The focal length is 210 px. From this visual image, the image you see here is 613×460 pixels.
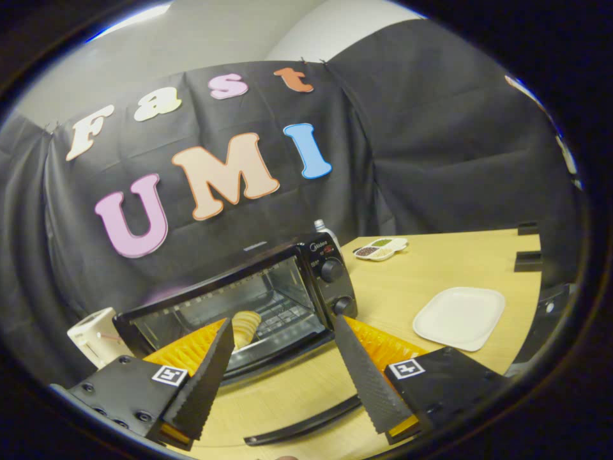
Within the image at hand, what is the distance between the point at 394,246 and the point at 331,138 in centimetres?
66.7

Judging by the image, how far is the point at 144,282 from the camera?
55.3 cm

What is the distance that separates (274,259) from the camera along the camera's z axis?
10.30 inches

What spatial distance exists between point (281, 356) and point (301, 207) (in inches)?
26.50

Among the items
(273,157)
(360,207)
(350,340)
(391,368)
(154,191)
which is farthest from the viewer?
(360,207)

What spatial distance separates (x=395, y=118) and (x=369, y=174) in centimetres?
38.3

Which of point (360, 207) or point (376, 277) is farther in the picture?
point (360, 207)

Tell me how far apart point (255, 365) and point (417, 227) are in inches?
40.45

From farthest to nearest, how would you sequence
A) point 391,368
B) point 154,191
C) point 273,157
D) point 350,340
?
point 273,157, point 154,191, point 350,340, point 391,368

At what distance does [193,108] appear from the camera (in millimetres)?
629

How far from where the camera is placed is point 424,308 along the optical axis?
0.288m

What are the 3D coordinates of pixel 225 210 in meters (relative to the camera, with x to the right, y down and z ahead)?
(-0.284, -0.082, 0.700)

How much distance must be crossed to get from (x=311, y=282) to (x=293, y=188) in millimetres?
609

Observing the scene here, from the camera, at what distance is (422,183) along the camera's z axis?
2.915ft

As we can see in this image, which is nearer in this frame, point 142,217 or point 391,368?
point 391,368

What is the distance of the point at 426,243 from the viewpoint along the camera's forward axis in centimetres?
55.9

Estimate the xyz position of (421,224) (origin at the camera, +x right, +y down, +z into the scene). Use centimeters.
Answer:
(59.8, -3.8, 96.6)

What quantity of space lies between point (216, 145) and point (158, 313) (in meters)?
0.714

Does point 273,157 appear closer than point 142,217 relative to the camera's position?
No

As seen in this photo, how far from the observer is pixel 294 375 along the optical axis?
0.229m

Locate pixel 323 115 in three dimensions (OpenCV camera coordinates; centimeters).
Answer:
(10.3, -67.1, 91.8)

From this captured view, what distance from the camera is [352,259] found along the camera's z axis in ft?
2.228

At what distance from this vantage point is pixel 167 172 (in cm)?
60.1
